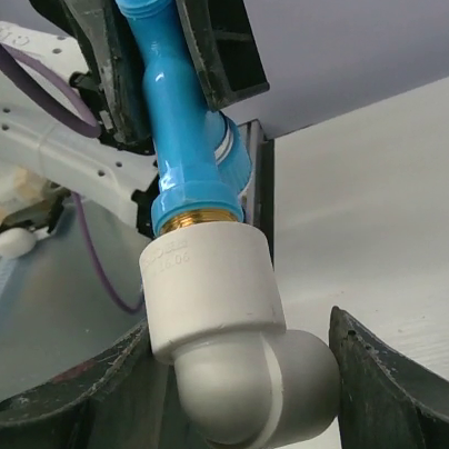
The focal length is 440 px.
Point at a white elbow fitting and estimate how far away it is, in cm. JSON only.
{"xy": [258, 380], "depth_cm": 10.6}
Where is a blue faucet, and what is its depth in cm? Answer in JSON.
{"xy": [189, 132], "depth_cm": 13.7}
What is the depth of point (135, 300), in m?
0.581
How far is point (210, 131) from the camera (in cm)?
14.5
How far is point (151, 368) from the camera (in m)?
0.116
